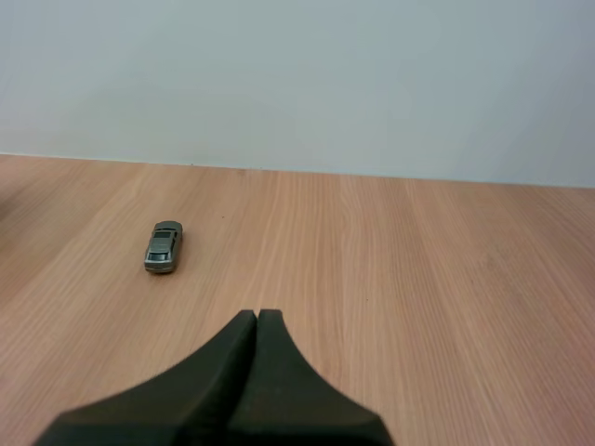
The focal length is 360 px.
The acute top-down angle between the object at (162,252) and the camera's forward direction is 8°.
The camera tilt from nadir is 56°.
